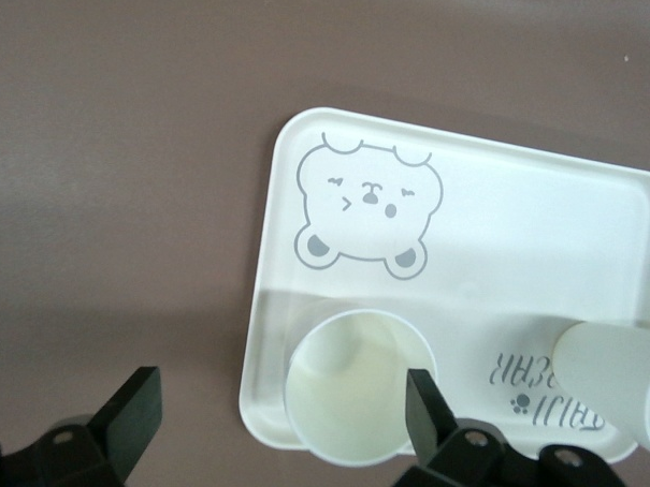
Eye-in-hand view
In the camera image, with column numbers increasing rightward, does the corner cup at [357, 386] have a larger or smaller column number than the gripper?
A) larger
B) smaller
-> A
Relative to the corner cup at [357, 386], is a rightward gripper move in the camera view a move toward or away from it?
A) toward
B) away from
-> A
